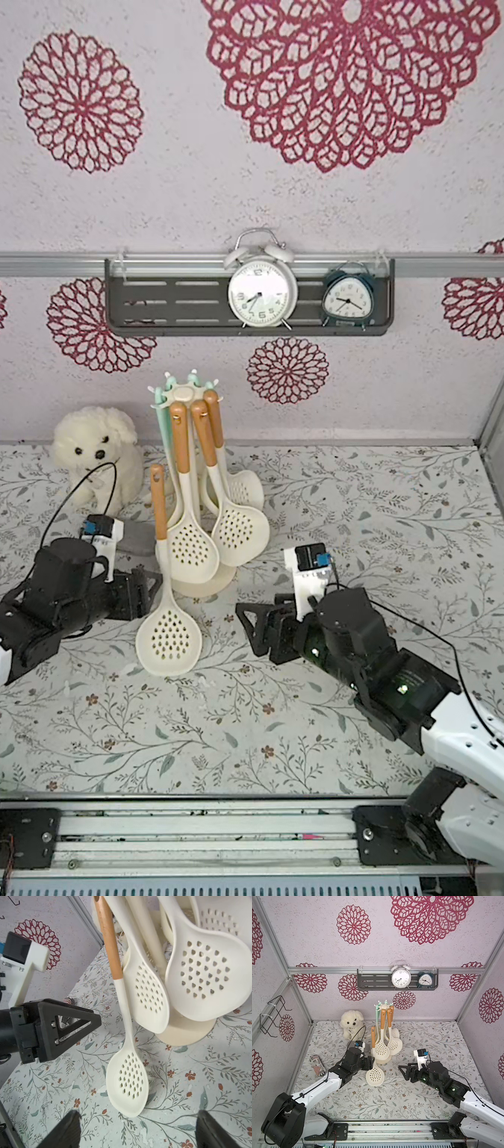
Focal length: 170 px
Input: From where this photo was taken, how far away is the kitchen utensil rack seen at <185, 1033>? (in millimeters) Answer in a sentence.
Output: It's 336 mm away.
Input: Looking at the image, is the kitchen utensil rack seen at <185, 1033> situated on the gripper's left or right? Tell me briefly.
Output: Easy: right.
